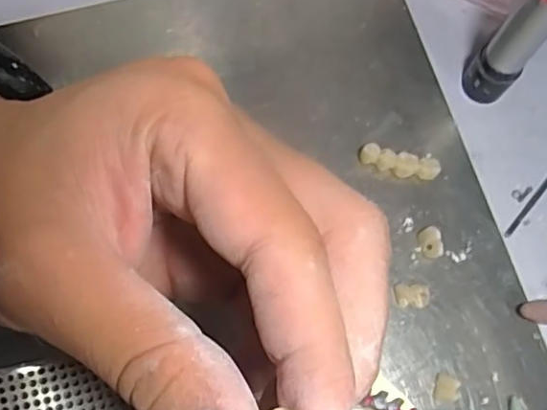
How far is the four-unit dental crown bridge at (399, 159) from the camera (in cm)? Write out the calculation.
Edges: (358, 155), (440, 173)
Actual size: about 3.5 cm
Size in the image = sqrt((440 - 358)^2 + (173 - 155)^2) = 84 px
Focal length: about 570 px
Distance = focal length * actual size / size in the image = 570 * 3.5 / 84 = 23.8 cm
